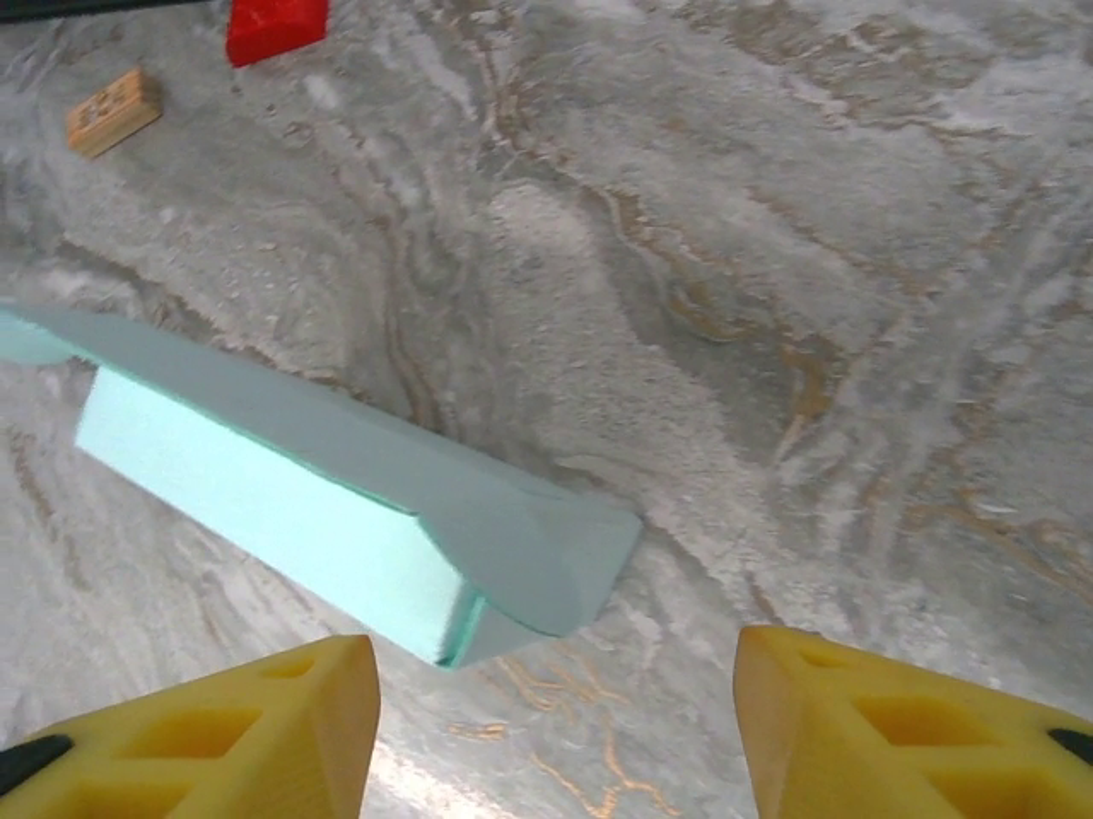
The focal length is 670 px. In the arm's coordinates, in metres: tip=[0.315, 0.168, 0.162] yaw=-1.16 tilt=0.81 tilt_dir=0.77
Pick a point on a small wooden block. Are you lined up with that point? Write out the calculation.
Small wooden block: at (127, 106)
Going straight down, the gripper lands at: (706, 635)
Offset right in the image ≈ -0.308 m
Offset up in the image ≈ 0.299 m
Image right, in the arm's axes = (cos(yaw), sin(yaw)) = (cos(-1.16), sin(-1.16)) = (0.399, -0.917)
Image up, in the arm's axes = (-sin(yaw), cos(yaw)) = (0.917, 0.399)
Move = offset right × image right + offset up × image up = -0.308 × (0.399, -0.917) + 0.299 × (0.917, 0.399) = (0.151, 0.402) m
New position = tip + move = (0.315, 0.168) + (0.151, 0.402) = (0.466, 0.570) m
Length of the move = √(0.151² + 0.402²) = 0.429 m
Lined up (within 0.02 m)? 0.429 ≥ 0.02, so no
